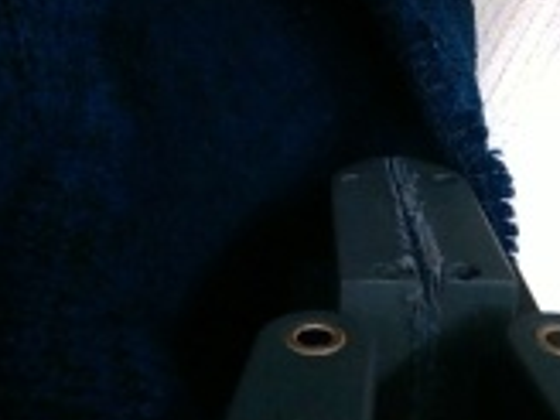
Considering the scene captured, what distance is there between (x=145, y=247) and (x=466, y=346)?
4.5cm

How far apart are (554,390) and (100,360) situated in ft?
0.183

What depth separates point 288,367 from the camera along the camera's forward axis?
0.220 feet

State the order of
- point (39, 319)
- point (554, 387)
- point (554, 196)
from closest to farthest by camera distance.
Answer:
1. point (554, 387)
2. point (39, 319)
3. point (554, 196)

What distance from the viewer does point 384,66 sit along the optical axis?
0.105 m

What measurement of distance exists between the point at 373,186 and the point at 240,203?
0.065 feet

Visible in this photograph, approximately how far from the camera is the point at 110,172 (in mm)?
99

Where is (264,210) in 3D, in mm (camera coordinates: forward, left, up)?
(102, 2, 0)

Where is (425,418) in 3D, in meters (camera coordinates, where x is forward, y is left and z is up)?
(0.079, -0.016, -0.022)

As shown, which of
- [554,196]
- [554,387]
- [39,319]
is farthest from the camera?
[554,196]

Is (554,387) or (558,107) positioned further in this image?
(558,107)

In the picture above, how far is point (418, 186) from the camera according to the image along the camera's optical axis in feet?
0.299

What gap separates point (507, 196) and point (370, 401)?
2.29 inches

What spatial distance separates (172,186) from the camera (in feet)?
0.333

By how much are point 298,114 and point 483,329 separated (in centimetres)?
4.3

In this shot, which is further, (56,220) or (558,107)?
(558,107)

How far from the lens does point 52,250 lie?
9.6 centimetres

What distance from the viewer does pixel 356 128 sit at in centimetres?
10.5

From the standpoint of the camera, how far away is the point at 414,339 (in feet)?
0.253

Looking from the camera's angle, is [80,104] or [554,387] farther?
[80,104]

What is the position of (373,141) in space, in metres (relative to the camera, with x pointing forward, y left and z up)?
(0.104, -0.013, 0.010)

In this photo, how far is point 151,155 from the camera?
0.335 ft
